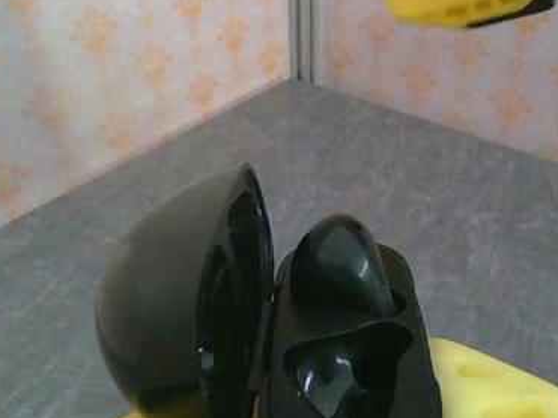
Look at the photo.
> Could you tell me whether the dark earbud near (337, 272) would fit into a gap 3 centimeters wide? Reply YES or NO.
YES
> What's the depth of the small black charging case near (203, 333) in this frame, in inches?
2.4 inches
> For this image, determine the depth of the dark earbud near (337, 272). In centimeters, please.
7.8 centimeters
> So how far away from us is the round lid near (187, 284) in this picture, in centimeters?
6.2 centimeters
